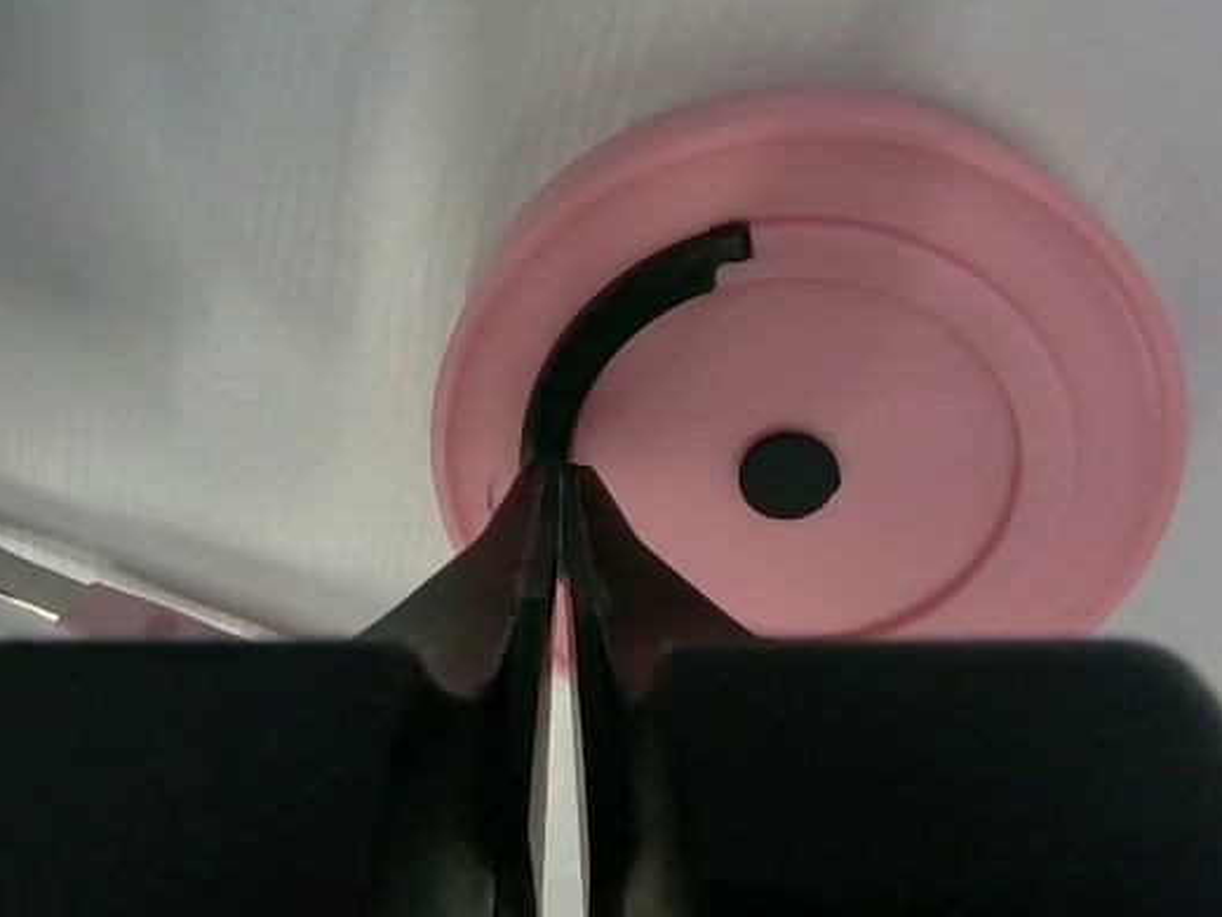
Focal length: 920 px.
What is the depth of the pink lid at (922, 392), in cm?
14.8
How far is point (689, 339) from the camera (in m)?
0.150
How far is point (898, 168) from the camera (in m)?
0.134
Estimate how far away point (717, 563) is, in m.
0.168
